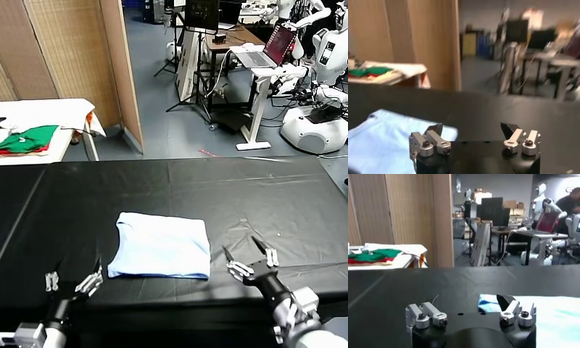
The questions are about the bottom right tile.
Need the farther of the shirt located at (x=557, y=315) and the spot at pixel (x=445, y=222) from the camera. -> the spot at pixel (x=445, y=222)
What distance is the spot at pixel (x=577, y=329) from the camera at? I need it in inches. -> 13.0 in
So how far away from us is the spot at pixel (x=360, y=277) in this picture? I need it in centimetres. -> 60.4 cm
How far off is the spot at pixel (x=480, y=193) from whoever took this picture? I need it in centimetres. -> 602.1 cm
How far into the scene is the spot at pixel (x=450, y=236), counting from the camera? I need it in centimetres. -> 158.9 cm
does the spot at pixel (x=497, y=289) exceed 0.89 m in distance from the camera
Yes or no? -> no
